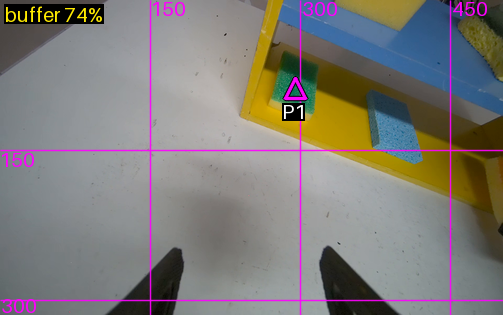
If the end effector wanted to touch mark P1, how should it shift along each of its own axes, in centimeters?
7.0 cm right, 5.0 cm up and 22.5 cm forward to get there.
